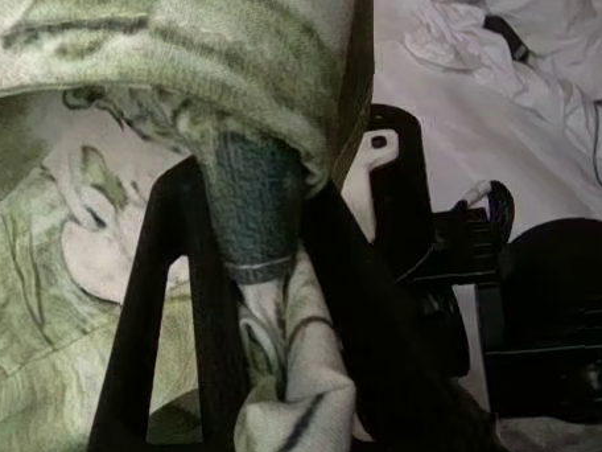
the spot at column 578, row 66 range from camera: 5.0 feet.
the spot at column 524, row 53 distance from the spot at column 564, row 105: 0.4 feet.
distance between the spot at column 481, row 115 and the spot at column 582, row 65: 0.9 feet.
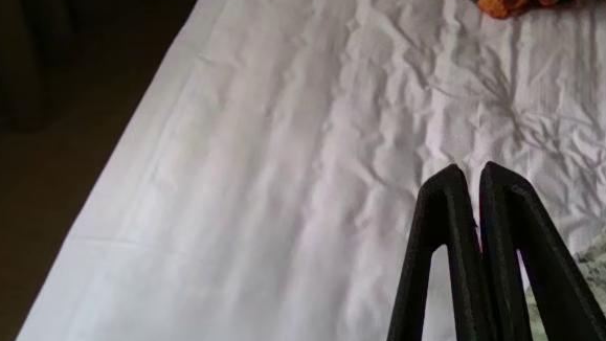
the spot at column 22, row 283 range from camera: 4.4 feet.
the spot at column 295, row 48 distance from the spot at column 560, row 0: 1.4 feet.
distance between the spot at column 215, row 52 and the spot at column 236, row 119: 0.4 feet.
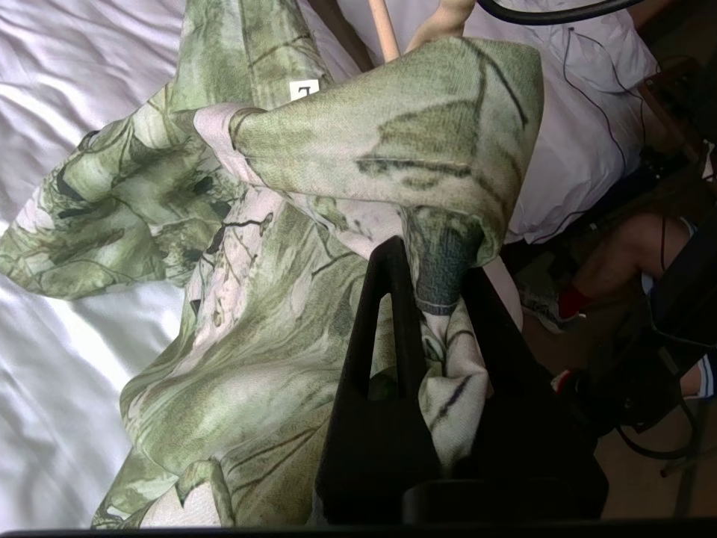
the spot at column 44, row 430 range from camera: 1.2 feet.
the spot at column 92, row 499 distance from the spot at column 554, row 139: 3.7 feet.
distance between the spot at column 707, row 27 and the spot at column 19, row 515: 9.9 feet.
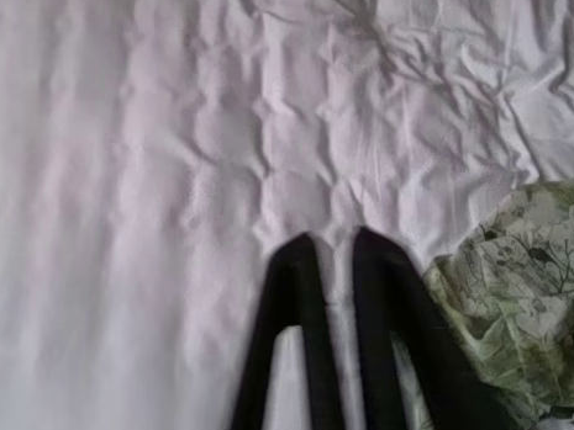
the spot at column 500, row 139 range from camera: 2.5 feet.
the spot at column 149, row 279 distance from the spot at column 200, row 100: 0.6 feet.
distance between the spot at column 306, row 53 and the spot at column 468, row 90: 0.5 feet.
